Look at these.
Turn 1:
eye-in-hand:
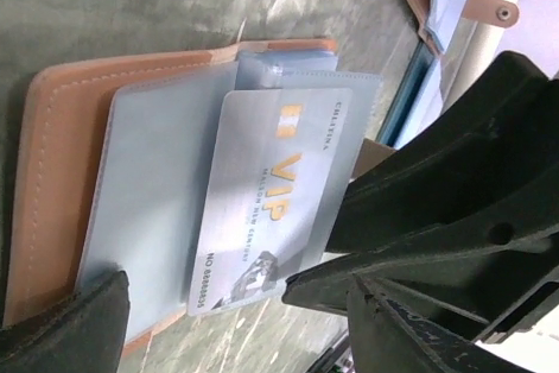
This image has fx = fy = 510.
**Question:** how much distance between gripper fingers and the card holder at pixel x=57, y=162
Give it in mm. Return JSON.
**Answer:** {"estimate_mm": 61}

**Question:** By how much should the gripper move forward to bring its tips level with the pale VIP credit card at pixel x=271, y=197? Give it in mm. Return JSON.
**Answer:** {"estimate_mm": 40}

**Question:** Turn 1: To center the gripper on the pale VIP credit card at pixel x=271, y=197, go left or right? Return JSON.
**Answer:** {"estimate": "right"}

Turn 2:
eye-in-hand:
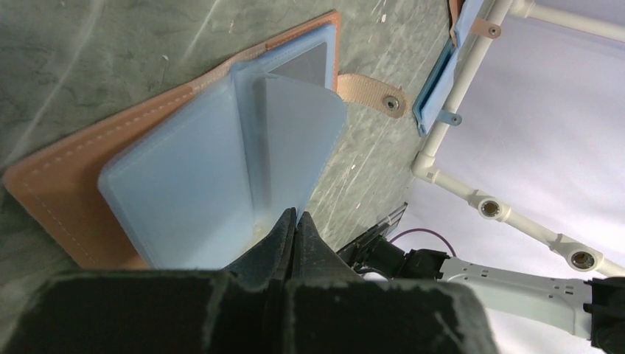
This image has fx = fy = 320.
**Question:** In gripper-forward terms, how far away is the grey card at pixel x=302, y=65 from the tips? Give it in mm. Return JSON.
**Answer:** {"estimate_mm": 66}

